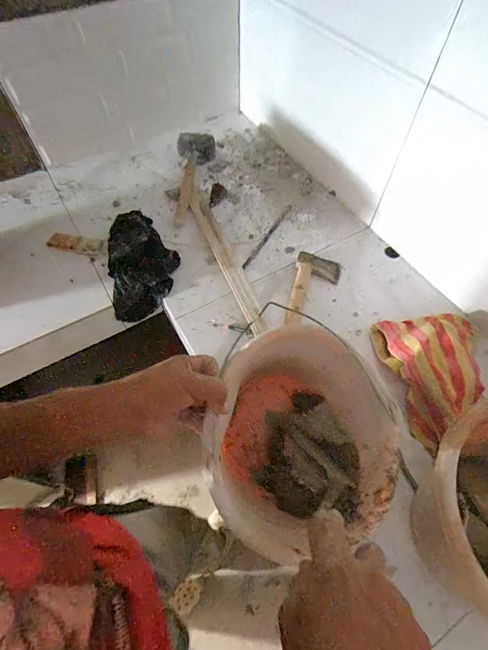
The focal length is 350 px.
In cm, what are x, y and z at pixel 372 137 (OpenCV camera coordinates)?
(42.1, -61.7, 114.8)

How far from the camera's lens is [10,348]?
658 mm

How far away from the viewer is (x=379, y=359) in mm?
635

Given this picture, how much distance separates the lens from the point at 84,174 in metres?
0.982

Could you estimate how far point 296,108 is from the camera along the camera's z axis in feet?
3.553

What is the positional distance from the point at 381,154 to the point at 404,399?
3.076ft

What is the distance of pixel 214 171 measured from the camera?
94.0 centimetres

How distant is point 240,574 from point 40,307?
3.467 ft

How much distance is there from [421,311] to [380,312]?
0.085 meters

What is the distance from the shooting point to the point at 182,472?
132.7cm

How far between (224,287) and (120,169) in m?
0.530

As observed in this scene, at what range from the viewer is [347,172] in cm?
87.5

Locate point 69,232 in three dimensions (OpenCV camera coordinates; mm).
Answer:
(-399, -211, 799)

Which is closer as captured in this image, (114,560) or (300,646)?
(300,646)

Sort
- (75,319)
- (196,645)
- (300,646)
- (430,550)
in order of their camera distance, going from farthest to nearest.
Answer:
(196,645) > (75,319) > (430,550) > (300,646)

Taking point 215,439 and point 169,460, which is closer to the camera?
point 215,439

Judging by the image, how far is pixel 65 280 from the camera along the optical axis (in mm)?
757

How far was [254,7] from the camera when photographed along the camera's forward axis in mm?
847

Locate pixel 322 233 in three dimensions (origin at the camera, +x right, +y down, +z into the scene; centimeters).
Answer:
(18.4, -21.5, 81.8)

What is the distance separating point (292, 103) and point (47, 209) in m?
0.776

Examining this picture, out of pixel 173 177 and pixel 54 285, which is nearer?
pixel 54 285

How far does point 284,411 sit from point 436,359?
10.28 inches

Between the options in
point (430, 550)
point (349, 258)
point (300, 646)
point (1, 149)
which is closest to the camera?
point (300, 646)
